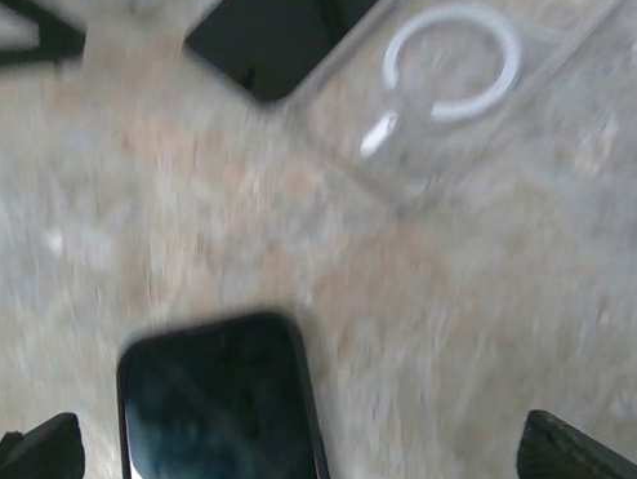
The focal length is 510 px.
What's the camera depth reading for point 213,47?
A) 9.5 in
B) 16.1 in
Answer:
A)
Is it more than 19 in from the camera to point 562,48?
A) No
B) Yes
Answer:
A)
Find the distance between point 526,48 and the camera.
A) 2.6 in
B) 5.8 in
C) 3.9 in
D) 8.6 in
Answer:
D)
